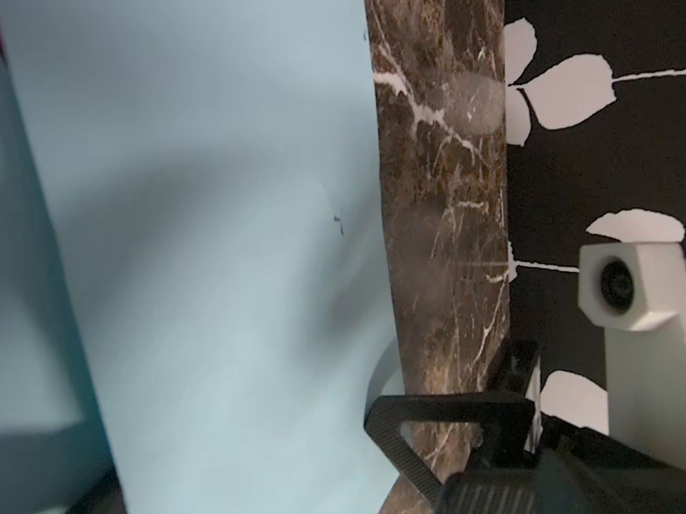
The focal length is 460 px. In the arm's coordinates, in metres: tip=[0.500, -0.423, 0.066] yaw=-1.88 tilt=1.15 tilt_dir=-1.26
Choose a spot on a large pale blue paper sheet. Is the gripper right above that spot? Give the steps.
Large pale blue paper sheet: at (188, 49)
Where the gripper would land: (204, 439)
Gap right in the image ≈ -0.012 m
Gap up in the image ≈ 0.089 m
Image right, in the arm's axes = (cos(yaw), sin(yaw)) = (cos(-1.88), sin(-1.88)) = (-0.304, -0.953)
Image up, in the arm's axes = (-sin(yaw), cos(yaw)) = (0.953, -0.304)
Move = gap right * image right + gap up * image up = -0.012 * (-0.304, -0.953) + 0.089 * (0.953, -0.304) = (0.088, -0.016) m
Target = tip + move = (0.500, -0.423) + (0.088, -0.016) = (0.588, -0.439) m
Distance to move = sqrt(0.088^2 + (-0.016)^2) = 0.089 m
Lined up (within 0.02 m)? 0.089 >= 0.02, so no
